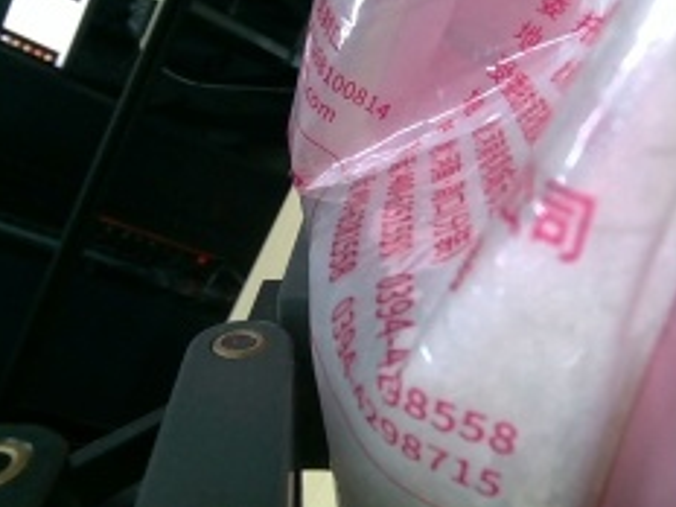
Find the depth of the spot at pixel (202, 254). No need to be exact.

roughly 203 cm

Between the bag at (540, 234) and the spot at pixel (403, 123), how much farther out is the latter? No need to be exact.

roughly 5 cm

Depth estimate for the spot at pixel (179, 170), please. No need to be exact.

roughly 170 cm

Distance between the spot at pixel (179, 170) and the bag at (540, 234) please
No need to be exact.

roughly 171 cm

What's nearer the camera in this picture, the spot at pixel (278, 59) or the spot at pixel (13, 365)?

the spot at pixel (13, 365)

